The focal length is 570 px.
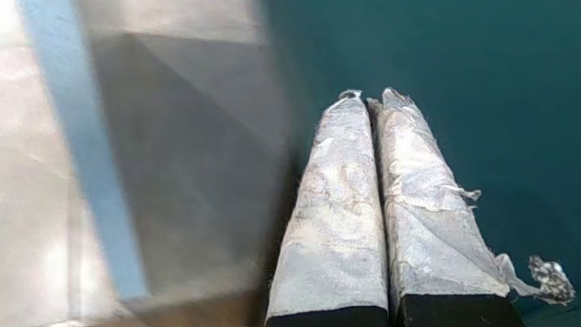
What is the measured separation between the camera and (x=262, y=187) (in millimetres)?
976

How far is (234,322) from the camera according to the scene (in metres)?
0.822

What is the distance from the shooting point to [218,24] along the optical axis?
4.126 feet

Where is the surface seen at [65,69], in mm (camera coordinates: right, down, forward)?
(-182, -77, 467)

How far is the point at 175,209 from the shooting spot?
0.932m

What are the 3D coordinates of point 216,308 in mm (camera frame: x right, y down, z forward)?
(-106, 208, 833)

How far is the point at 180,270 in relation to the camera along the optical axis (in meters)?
0.863

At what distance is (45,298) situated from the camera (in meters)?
0.815

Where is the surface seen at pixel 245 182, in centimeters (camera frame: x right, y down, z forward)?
(-7.7, 3.1, 98.1)

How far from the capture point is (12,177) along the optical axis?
94.7 cm

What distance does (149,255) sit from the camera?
2.868ft

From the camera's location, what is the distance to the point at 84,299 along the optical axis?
2.689 feet
